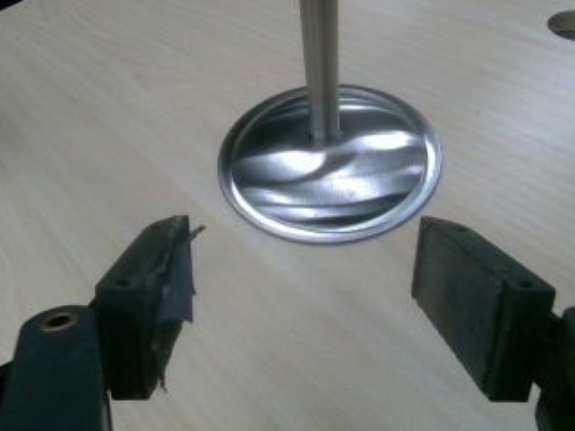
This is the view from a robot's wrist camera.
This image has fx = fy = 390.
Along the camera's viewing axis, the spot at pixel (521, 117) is 27.2 centimeters out.
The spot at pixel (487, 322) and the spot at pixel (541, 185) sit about 20.2 centimeters from each other.
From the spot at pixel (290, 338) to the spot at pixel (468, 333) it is 12.9 centimeters.
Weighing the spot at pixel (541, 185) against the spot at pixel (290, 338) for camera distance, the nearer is the spot at pixel (290, 338).
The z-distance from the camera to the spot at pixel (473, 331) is 8.0 centimeters.
